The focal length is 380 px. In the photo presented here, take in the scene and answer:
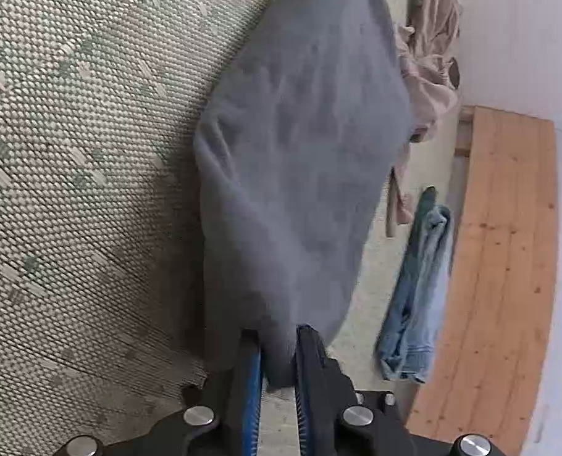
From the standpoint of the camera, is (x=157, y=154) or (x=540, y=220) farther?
(x=540, y=220)

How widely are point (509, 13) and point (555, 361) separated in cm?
122.8

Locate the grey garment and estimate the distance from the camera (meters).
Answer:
(306, 138), 0.229 meters

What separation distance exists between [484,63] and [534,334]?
104.9 cm

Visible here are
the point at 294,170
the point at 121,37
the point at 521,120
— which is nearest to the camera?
the point at 121,37

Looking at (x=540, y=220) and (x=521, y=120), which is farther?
(x=521, y=120)

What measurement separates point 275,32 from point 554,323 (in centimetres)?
133.4

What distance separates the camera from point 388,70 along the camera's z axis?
311 millimetres

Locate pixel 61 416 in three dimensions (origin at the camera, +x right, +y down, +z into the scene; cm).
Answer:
(-9.0, 7.6, 12.3)

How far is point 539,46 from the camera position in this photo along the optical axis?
108.8 cm

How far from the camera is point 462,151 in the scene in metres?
1.442

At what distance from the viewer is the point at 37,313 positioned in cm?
11.3

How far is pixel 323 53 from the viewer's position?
217mm

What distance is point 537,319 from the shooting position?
3.343 ft

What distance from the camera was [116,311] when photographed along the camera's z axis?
147 millimetres

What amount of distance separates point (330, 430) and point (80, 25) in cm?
14.5

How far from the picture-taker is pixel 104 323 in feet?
0.463

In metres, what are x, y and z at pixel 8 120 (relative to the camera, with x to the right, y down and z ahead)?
(-0.084, -0.035, 0.093)
